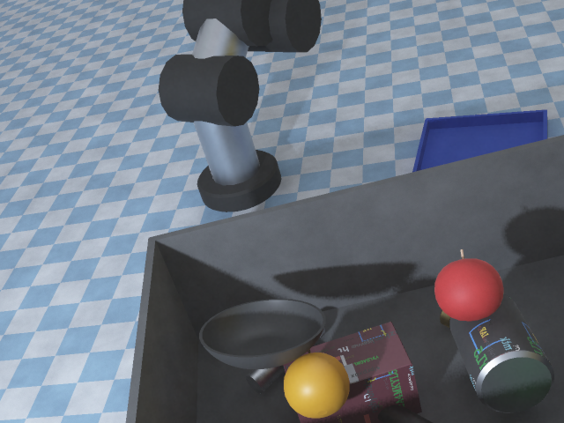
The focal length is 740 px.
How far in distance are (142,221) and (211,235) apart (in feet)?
1.277

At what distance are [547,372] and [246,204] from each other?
58.2 centimetres

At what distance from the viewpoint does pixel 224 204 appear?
1.161 m

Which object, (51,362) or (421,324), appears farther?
(51,362)

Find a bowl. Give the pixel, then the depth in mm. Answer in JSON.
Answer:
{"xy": [263, 332], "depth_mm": 781}

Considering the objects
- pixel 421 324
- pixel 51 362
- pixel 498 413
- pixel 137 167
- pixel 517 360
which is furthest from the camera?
pixel 137 167

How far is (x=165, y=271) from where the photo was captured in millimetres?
863

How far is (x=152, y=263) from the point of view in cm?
81.7

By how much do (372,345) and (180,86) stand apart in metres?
0.515

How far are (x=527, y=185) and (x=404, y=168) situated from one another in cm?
32.0

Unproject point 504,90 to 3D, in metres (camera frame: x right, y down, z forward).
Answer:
(0.383, -0.208, 1.273)

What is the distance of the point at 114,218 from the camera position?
124.5cm

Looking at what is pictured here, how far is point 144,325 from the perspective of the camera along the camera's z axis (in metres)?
0.735

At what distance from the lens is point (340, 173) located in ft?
3.897

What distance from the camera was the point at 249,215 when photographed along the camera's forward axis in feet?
2.780

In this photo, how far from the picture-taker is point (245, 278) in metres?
0.895

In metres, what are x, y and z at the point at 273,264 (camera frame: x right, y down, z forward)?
(-0.010, 0.064, 0.887)

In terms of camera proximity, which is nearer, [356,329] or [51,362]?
[356,329]
